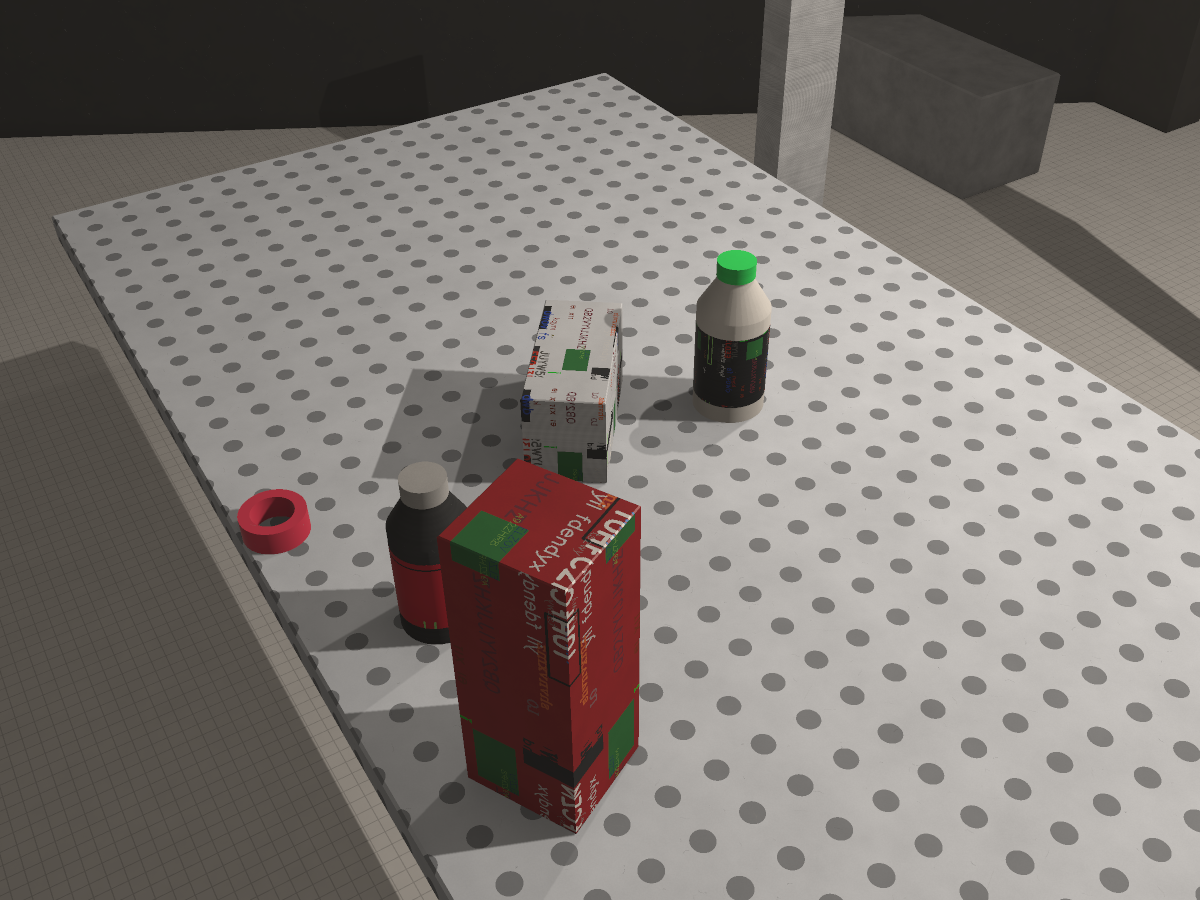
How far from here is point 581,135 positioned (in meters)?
1.411

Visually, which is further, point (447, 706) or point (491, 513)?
point (447, 706)

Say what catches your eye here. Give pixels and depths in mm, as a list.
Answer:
- box [545,638]: 611 mm

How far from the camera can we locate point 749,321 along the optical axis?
0.939 m

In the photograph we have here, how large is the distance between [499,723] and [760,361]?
404 mm

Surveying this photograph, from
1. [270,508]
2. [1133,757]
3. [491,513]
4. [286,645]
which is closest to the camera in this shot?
[491,513]

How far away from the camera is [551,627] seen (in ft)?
1.978

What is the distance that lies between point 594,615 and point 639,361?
47.2 cm

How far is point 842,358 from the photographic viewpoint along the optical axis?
106.4cm

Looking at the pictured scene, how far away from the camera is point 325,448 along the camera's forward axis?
97.8cm

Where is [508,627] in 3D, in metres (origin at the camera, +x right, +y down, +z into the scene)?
(-0.046, 0.089, 0.623)

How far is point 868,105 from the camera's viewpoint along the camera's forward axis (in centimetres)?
301.6

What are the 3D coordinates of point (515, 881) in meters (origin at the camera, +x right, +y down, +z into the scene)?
(-0.046, 0.236, 0.682)

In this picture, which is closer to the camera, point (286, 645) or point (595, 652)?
point (595, 652)

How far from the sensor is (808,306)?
3.700 feet

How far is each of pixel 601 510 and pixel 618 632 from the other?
0.245 ft

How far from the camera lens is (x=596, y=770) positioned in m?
0.698

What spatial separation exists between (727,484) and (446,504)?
25.6 cm
